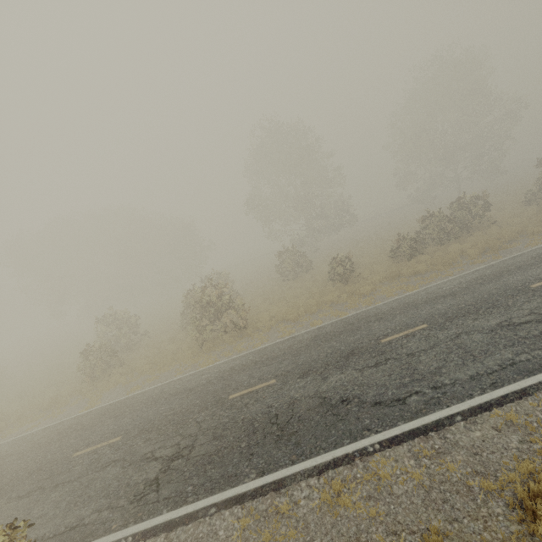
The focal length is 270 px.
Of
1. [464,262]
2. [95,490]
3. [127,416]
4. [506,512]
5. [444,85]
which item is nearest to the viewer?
[506,512]

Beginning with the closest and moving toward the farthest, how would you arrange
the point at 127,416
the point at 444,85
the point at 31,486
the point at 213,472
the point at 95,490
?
the point at 213,472, the point at 95,490, the point at 31,486, the point at 127,416, the point at 444,85

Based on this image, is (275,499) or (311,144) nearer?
(275,499)

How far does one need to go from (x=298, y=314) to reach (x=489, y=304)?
908cm

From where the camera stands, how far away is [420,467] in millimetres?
5418

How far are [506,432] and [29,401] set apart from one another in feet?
78.4

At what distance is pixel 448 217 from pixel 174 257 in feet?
114

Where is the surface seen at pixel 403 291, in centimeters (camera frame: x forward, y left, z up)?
(1396, -683, -107)

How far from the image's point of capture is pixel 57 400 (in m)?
15.6

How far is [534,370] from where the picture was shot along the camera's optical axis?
21.3ft

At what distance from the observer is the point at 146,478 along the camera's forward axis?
7402 millimetres

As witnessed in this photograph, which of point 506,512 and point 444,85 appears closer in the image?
point 506,512

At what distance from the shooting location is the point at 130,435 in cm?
955

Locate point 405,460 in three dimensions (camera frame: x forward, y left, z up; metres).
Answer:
(5.64, -2.80, -3.94)

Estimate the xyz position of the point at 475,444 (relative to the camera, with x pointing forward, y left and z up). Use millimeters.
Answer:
(5488, -4142, -3507)

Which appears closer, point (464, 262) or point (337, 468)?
point (337, 468)

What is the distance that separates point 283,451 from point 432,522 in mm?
3257

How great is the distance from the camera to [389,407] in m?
6.88

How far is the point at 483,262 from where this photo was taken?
47.3 feet

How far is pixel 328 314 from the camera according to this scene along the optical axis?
48.6 ft
